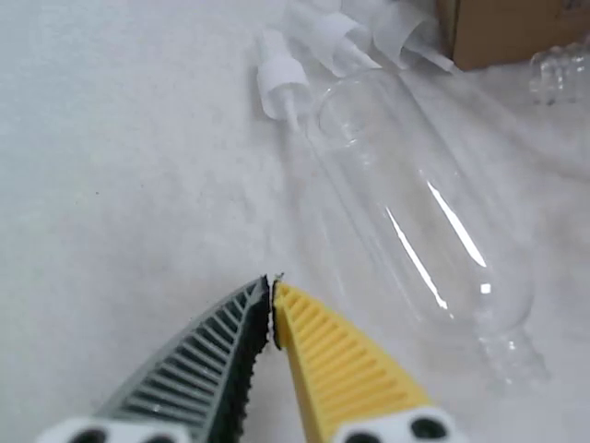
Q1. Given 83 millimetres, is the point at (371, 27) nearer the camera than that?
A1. no

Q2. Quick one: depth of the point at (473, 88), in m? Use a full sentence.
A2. From where the picture was taken, the point at (473, 88) is about 0.172 metres away.

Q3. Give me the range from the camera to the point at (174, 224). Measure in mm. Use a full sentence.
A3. From the lens, the point at (174, 224) is about 196 millimetres away.

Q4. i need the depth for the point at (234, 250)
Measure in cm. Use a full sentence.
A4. Along the camera's viewing axis, the point at (234, 250) is 18.1 centimetres out.

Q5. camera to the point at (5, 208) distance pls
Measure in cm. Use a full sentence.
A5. The distance from the camera to the point at (5, 208) is 23.7 centimetres.

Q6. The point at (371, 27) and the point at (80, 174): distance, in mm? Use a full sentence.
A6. A straight line from the point at (371, 27) to the point at (80, 174) would be 168 millimetres long.

